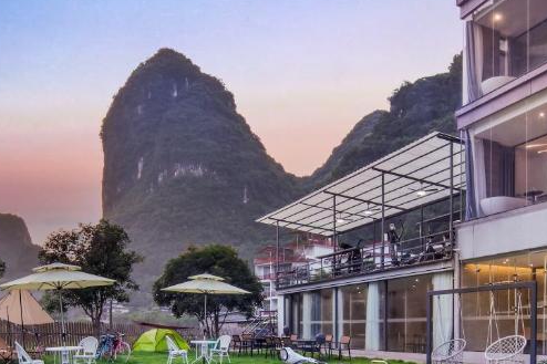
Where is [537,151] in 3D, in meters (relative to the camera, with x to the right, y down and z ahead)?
(7.11, -0.86, 18.83)

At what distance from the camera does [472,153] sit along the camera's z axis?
2038cm

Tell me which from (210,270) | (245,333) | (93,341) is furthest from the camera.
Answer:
(210,270)

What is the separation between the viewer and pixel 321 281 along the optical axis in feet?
94.4

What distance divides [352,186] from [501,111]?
7.23 m

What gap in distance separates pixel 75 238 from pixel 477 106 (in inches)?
752

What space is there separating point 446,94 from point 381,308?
43195mm

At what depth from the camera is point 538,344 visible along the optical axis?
16.9 metres

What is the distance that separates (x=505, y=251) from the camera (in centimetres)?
1826

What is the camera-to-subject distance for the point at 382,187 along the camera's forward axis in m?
24.1

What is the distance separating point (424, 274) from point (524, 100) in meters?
6.35

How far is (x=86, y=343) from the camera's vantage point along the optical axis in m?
16.4

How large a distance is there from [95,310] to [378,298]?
45.0ft

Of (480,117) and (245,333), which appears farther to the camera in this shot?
(245,333)

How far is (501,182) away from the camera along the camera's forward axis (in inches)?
786

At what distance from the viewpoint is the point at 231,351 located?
24.2m

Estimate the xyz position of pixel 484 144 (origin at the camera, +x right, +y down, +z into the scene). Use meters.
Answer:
(6.13, -1.12, 20.26)

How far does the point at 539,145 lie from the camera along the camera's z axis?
1872 centimetres

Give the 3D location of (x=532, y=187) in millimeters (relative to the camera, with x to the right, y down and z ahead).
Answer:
(6933, 126, 18819)

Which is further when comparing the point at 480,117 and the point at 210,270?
the point at 210,270

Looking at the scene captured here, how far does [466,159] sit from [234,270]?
972 inches

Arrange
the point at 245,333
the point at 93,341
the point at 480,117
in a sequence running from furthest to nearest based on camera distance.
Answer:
the point at 245,333
the point at 480,117
the point at 93,341
